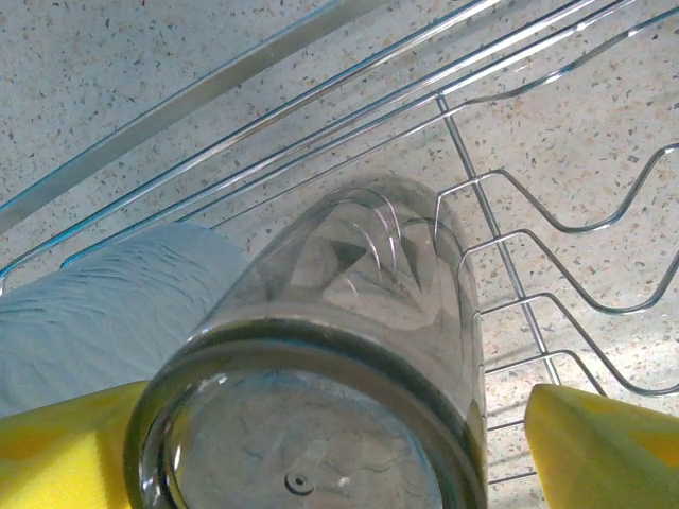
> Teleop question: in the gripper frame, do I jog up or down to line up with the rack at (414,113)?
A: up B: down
A
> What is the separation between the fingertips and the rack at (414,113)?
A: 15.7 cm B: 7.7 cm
A
